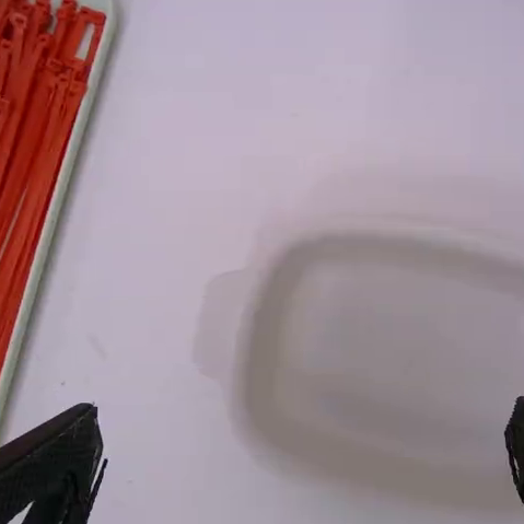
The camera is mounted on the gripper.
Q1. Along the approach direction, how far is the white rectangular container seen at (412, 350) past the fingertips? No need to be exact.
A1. 0.14 metres

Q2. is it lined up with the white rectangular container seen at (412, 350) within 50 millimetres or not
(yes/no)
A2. no

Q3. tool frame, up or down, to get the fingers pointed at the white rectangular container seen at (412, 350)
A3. down

